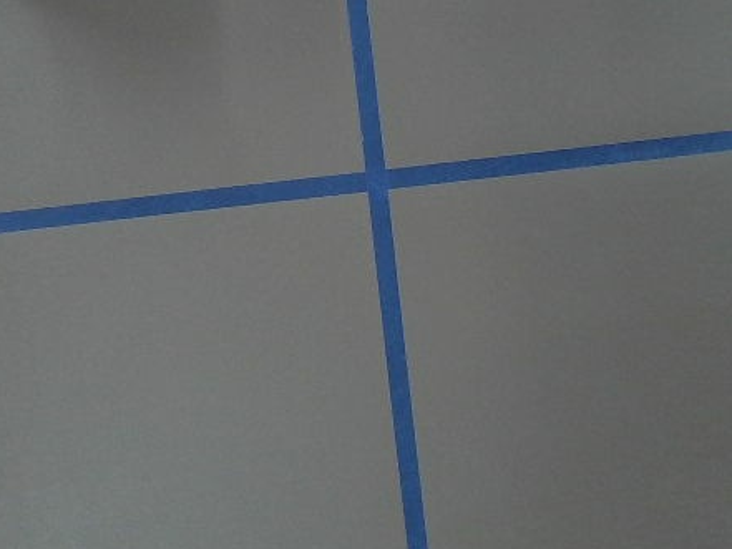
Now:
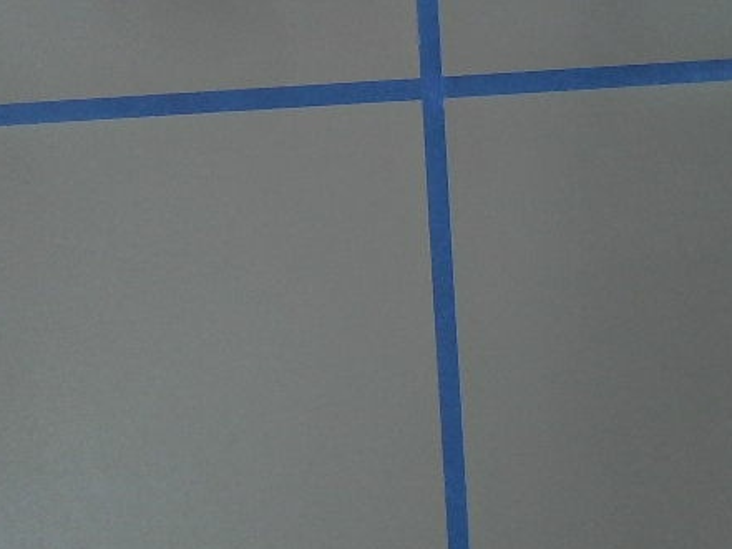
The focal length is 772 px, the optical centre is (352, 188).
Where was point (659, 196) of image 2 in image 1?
[593, 269]
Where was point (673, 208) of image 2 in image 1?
[606, 279]
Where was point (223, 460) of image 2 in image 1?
[201, 534]
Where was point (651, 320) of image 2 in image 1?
[592, 385]
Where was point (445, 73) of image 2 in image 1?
[389, 166]
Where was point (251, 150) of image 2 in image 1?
[213, 245]
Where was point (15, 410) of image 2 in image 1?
[7, 496]
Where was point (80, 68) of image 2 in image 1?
[52, 178]
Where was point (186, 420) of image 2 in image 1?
[165, 498]
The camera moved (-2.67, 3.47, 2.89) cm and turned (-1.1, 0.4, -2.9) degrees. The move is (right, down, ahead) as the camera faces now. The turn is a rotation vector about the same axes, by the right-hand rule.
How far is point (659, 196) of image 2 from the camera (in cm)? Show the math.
Match in image 1: (593, 269)
Lens distortion: small
Without the rotation = (593, 269) rotated by (1.1, -0.4, 2.9) degrees = (583, 266)
Parallax in x = 583 − 659 = -76 px
Pixels from centre = 583 − 352 = 231 px
Depth = (focal length × move right − pixels from centre × move ahead) / parallax = (772 × (-2.67) − 231 × 2.89) / (-76) = (-2061.24 − 667.59) / (-76) = -2728.83 / (-76) = 35.9 cm
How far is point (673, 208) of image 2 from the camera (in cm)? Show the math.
Match in image 1: (606, 279)
Lens distortion: small
Without the rotation = (606, 279) rotated by (1.1, -0.4, 2.9) degrees = (595, 276)
Parallax in x = 595 − 673 = -78 px
Pixels from centre = 595 − 352 = 243 px
Depth = (focal length × move right − pixels from centre × move ahead) / parallax = (772 × (-2.67) − 243 × 2.89) / (-78) = (-2061.24 − 702.27) / (-78) = -2763.51 / (-78) = 35.4 cm
